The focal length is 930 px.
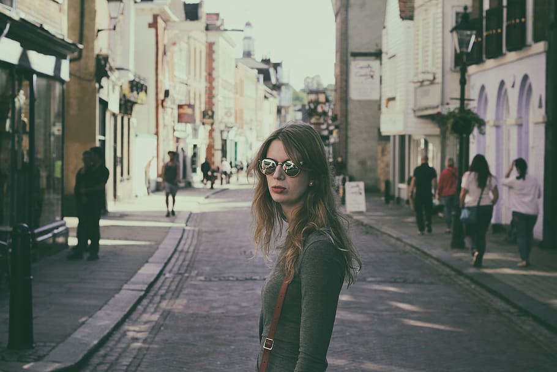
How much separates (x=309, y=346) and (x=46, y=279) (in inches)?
412

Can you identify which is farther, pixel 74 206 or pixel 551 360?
pixel 74 206

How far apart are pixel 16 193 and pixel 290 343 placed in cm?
1163

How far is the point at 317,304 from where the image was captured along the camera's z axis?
3.10 meters

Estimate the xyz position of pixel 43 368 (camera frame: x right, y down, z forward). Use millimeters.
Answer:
(-1873, 1455, 7453)

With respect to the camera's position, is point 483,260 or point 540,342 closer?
point 540,342

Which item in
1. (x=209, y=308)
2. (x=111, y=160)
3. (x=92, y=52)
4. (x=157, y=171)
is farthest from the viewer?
(x=157, y=171)

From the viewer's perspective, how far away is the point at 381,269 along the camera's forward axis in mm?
14992

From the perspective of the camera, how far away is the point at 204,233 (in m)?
22.7

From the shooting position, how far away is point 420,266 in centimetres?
1568

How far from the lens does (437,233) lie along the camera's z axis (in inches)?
878

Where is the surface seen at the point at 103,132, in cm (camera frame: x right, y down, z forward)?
(-539, -164, 2870)

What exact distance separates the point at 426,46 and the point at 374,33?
67.8 ft

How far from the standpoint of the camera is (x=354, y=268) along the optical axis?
3447 millimetres

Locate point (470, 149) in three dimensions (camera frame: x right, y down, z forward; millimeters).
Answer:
(5534, -1041, 26938)

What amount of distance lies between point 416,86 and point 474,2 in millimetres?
4859

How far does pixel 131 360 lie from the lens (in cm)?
826

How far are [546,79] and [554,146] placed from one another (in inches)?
57.4

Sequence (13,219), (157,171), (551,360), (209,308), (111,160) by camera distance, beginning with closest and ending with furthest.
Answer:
(551,360)
(209,308)
(13,219)
(111,160)
(157,171)

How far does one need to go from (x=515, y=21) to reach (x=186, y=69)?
42.1m

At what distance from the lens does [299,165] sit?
3.30 meters

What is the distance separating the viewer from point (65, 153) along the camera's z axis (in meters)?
26.0

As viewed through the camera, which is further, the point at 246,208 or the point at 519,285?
the point at 246,208
